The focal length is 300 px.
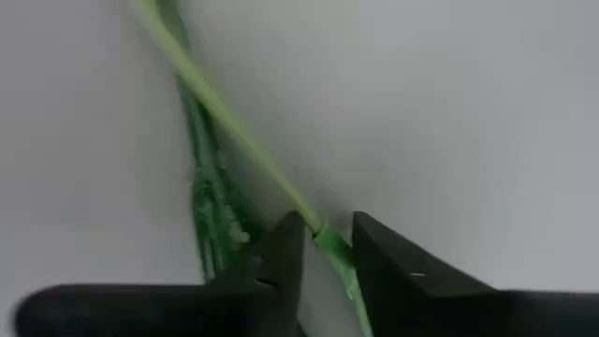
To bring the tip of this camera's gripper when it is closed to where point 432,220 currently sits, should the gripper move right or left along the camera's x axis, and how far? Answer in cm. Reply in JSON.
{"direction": "right", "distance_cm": 4.1}

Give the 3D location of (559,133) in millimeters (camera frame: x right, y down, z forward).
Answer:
(97, -14, 112)

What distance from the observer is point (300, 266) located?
87 millimetres

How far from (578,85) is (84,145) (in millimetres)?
165

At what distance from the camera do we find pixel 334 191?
0.11 meters

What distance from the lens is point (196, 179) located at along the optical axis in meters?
0.09

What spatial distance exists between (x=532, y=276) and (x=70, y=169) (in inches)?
7.43

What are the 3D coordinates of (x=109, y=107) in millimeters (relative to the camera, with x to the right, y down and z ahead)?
(-54, -18, 85)

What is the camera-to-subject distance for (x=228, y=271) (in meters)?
0.06

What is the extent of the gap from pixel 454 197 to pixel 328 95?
0.211ft

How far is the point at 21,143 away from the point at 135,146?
30mm

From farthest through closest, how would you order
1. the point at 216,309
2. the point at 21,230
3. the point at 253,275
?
the point at 21,230 > the point at 253,275 > the point at 216,309

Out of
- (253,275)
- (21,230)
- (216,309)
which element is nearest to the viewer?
(216,309)

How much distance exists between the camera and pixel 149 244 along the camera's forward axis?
0.336 feet

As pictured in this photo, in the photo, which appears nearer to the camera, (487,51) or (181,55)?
(181,55)

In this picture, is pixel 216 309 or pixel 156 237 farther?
pixel 156 237

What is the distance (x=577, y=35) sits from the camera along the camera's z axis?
10.0 cm

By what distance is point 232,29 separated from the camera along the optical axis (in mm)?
83

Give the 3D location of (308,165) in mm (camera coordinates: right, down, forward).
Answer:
(2, -2, 101)

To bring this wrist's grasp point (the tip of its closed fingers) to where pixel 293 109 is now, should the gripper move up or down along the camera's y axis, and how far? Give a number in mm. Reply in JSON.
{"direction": "up", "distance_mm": 37}

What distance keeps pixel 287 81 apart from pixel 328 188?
0.127ft

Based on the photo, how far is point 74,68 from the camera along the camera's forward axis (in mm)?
81

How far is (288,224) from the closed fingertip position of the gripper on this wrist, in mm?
24

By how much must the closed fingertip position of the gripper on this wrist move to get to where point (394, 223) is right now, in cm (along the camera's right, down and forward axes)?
(2.5, 0.2, 0.6)

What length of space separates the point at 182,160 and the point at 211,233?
2.5 centimetres

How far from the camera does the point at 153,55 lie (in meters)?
0.08

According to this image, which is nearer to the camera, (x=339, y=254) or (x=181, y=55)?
(x=181, y=55)
